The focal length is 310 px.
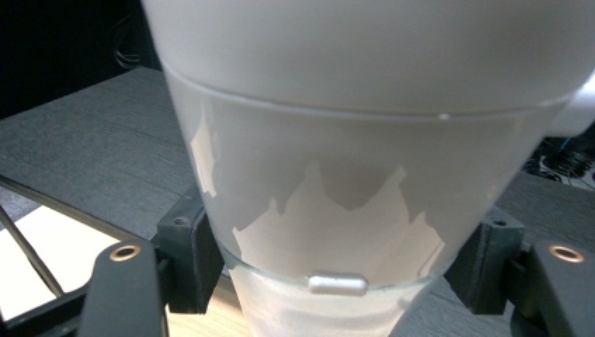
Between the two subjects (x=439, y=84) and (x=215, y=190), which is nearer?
(x=439, y=84)

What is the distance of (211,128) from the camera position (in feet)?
0.156

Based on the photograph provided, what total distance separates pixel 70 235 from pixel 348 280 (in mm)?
452

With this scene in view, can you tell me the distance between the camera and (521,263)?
2.91 inches

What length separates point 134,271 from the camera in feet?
0.199

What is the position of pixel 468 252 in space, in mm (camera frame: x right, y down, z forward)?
(44, 21, 78)

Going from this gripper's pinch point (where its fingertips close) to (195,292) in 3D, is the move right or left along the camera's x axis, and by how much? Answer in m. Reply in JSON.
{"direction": "left", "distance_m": 0.034}

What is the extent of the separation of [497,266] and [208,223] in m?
0.073

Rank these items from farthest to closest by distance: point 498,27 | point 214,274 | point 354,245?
point 214,274 → point 354,245 → point 498,27

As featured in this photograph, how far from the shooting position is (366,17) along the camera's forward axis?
0.033 metres

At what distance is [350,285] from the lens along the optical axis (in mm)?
61

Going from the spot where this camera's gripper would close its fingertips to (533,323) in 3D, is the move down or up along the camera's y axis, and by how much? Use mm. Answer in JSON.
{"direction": "down", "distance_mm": 27}

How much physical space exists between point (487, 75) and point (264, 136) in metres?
0.029

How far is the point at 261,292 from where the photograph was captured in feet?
0.238

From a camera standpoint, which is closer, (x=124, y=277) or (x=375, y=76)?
(x=375, y=76)

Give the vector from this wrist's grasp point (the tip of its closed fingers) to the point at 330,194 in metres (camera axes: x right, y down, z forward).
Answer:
(-0.004, -0.002, -0.064)

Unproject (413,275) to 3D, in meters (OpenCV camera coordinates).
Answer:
(0.025, 0.023, 0.064)

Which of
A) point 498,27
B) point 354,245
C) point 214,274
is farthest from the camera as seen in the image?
point 214,274

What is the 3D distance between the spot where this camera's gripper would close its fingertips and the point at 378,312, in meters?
0.051

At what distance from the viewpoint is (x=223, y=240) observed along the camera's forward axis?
70 mm

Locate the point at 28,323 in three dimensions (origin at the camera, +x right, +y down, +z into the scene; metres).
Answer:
(-0.050, 0.029, 0.057)

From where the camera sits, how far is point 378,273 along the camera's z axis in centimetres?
6.1

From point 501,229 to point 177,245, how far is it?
7.7 centimetres

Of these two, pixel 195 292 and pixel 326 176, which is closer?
pixel 326 176

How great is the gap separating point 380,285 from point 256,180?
0.036m

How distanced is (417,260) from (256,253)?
0.033 metres

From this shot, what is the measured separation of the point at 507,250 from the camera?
7.3 centimetres
